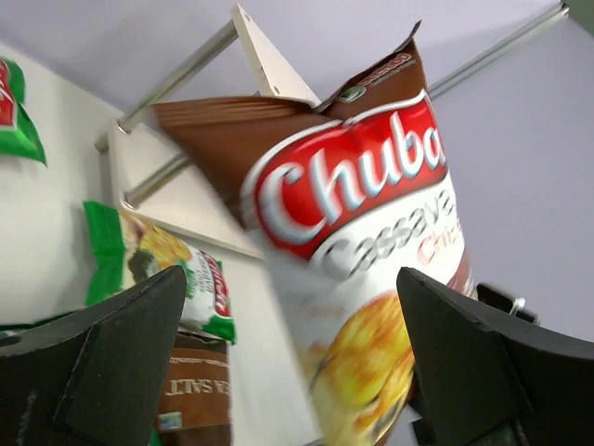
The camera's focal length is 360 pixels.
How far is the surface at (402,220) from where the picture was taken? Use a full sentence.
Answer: The camera sees the surface at (402,220) at a depth of 19.5 centimetres.
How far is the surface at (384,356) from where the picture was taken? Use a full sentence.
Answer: The camera sees the surface at (384,356) at a depth of 21.0 centimetres.
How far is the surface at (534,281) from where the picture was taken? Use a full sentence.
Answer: The camera sees the surface at (534,281) at a depth of 78.7 centimetres.
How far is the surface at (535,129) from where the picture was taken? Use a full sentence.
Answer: The camera sees the surface at (535,129) at a depth of 85.4 centimetres.
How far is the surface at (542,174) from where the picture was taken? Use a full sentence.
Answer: The camera sees the surface at (542,174) at a depth of 82.3 centimetres.
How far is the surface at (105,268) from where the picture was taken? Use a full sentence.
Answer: The camera sees the surface at (105,268) at a depth of 47.0 centimetres.
